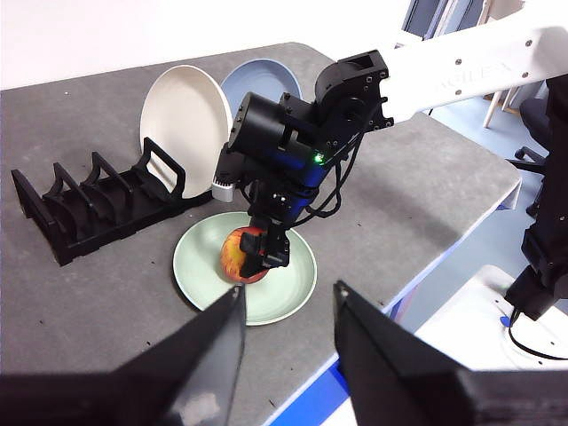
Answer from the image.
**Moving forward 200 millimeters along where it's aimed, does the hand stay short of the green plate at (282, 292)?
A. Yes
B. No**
A

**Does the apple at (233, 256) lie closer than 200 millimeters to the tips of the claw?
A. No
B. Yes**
A

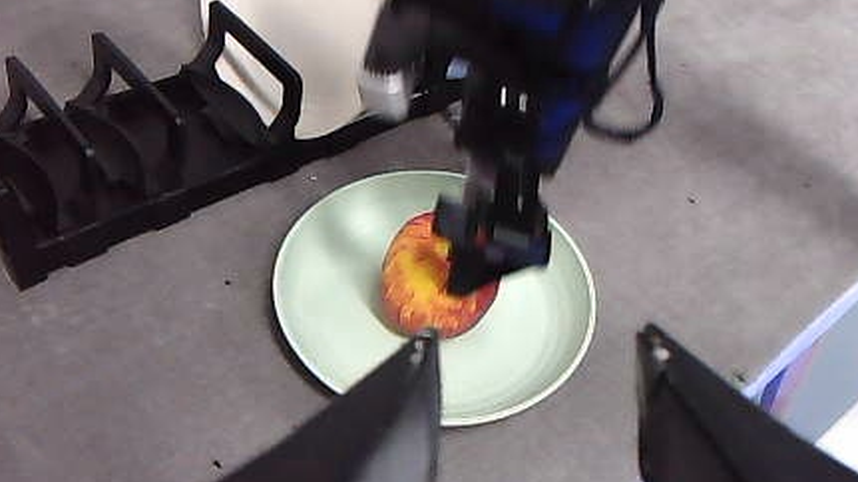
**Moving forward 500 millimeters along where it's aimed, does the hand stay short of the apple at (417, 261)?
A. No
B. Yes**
A

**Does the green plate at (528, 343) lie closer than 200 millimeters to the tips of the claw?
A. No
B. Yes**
A

